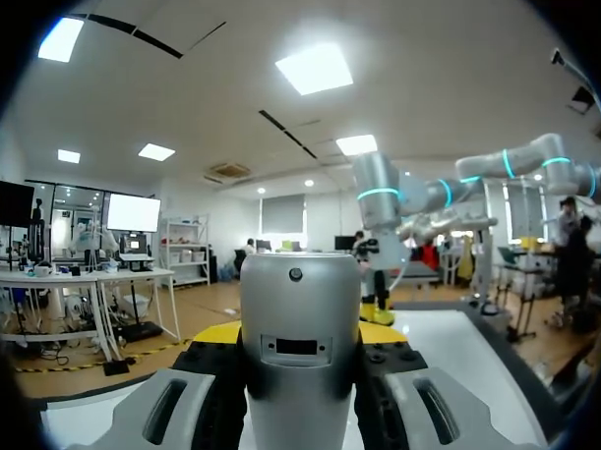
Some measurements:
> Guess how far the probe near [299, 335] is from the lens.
68 mm
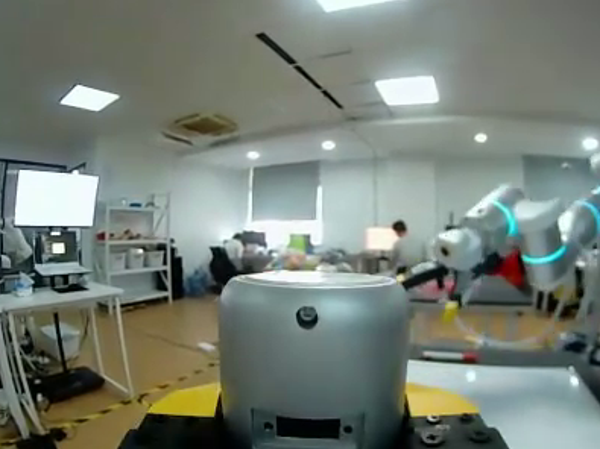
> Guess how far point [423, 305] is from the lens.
1498 mm
